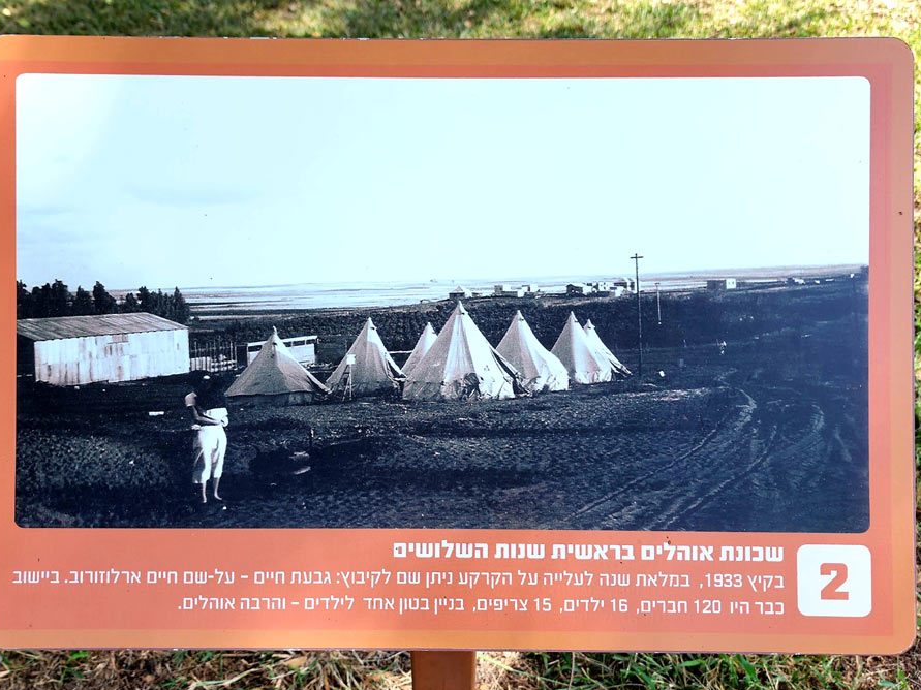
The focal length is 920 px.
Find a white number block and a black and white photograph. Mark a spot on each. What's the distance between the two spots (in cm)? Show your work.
White number block: at (834, 581), depth ~ 58.9 cm
Black and white photograph: at (442, 303), depth ~ 60.9 cm
Gap across the image ~ 30.7 cm
Depth gap = 60.9 - 58.9 = 2.0 cm
Straight-line distance = sqrt(gap across the image**2 + depth gap**2) = sqrt(30.7**2 + 2.0**2) = 30.8 cm
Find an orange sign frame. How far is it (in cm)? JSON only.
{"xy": [393, 550], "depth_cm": 59.4}
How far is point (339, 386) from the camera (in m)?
0.608
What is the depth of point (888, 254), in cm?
60.5
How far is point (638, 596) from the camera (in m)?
0.589
